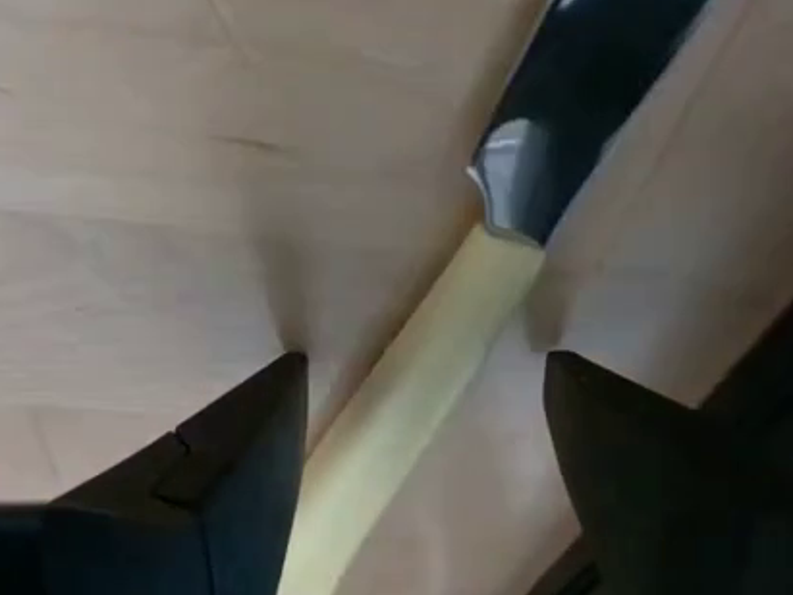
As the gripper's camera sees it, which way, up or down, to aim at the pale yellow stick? Down
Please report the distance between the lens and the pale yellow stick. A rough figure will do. ~5 in
